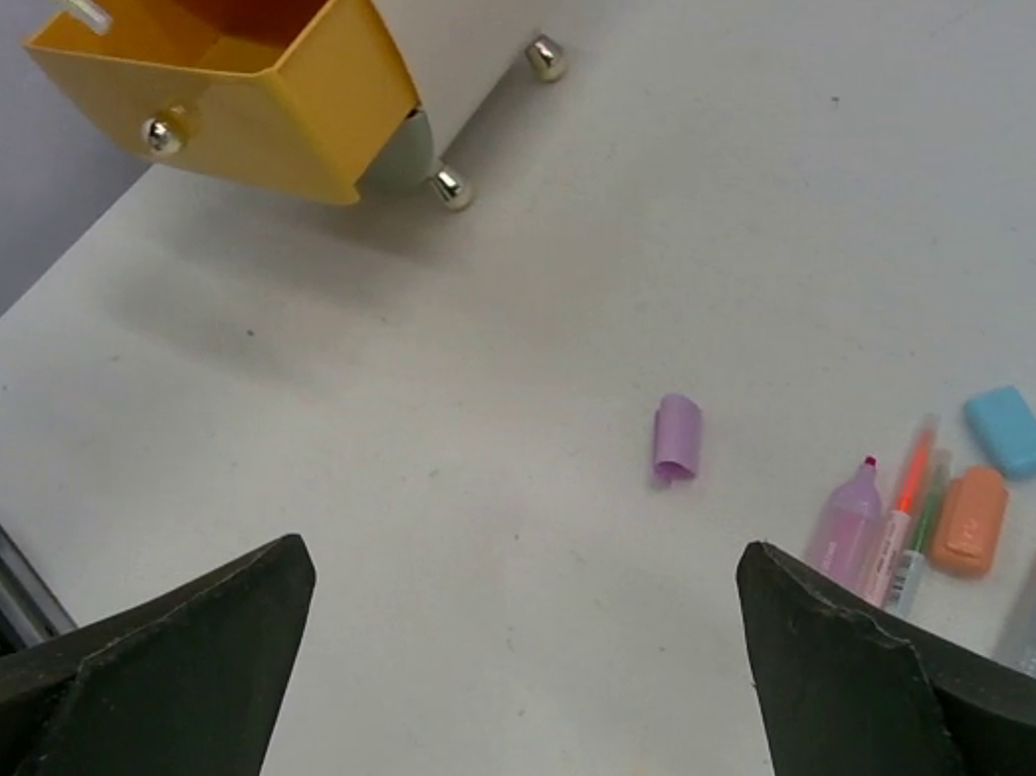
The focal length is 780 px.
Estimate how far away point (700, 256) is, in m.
0.45
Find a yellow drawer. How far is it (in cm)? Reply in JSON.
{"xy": [280, 88], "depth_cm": 35.0}
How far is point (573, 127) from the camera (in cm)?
52.9
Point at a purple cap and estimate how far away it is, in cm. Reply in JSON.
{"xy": [680, 422], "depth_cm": 38.4}
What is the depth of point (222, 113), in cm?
38.7
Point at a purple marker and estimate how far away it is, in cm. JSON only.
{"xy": [852, 513], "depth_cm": 34.4}
